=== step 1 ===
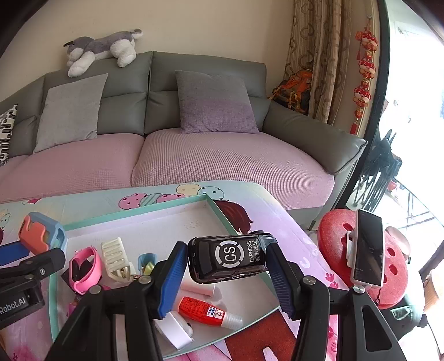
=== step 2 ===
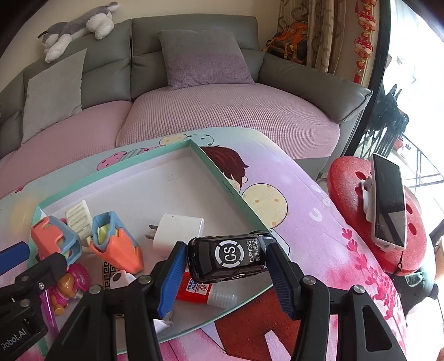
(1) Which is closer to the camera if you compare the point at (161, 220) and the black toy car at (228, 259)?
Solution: The black toy car at (228, 259) is closer.
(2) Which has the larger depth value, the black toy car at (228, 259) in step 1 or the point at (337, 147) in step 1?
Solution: Looks like the point at (337, 147) in step 1.
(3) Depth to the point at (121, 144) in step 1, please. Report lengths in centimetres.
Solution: Maybe 64.7cm.
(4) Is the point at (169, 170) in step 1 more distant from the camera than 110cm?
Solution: no
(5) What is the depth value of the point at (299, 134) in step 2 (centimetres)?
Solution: 52.8cm, roughly.
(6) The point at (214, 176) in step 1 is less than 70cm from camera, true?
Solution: yes
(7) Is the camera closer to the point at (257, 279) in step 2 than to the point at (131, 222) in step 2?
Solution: yes
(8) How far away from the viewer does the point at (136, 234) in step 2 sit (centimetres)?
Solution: 17.9cm, roughly.
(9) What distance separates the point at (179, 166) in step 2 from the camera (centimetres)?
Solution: 26.5cm, roughly.
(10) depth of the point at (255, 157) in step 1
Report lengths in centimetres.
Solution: About 61.6cm.
